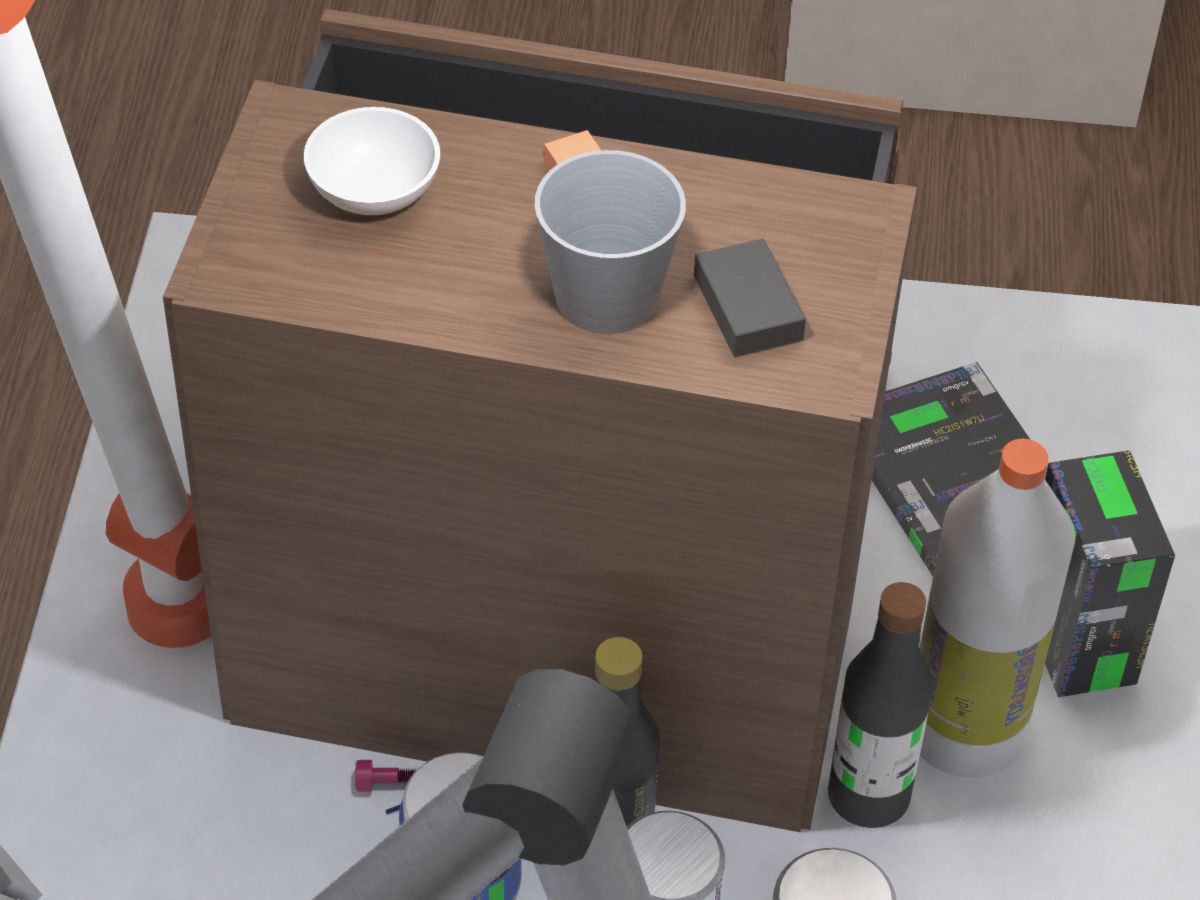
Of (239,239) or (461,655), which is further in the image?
(461,655)

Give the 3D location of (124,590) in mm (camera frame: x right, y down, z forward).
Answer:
(-352, 104, 2065)

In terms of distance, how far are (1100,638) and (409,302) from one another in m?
0.618

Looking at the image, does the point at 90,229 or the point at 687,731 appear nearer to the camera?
the point at 90,229

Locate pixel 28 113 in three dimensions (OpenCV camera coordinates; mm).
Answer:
(-327, -193, 1598)

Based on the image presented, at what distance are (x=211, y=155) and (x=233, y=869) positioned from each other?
1504mm

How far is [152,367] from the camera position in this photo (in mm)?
2249

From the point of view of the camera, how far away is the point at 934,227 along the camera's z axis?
3.248 meters

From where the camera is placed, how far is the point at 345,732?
6.582ft

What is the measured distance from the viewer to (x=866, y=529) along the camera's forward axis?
85.00 inches

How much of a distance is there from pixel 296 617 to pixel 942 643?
0.444 meters

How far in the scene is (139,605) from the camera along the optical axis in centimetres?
205.3

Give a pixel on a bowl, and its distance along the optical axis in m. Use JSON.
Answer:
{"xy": [372, 160], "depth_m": 1.760}

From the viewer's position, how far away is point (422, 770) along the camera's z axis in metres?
1.889

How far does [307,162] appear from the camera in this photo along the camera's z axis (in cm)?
172.0

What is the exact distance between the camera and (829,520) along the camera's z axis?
1710 mm

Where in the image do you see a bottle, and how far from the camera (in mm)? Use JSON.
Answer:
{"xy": [993, 613], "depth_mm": 1863}

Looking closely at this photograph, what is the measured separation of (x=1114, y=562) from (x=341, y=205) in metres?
0.611

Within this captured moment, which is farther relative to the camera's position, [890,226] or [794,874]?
[794,874]
